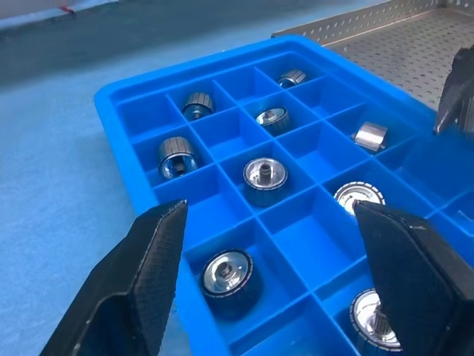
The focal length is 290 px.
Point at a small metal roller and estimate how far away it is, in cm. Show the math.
Pixel: (176, 155)
Edges: (158, 164), (193, 148)
Span in the image = sqrt((193 - 158)^2 + (164 - 148)^2) = 38 px
Actual span ≈ 3.2 cm
Distance from the camera = focal length * actual span / span in the image = 290 * 3.2 / 38 = 24.4 cm
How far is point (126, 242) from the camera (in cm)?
7.3
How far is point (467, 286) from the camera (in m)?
0.06
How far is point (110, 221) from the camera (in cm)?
23.9
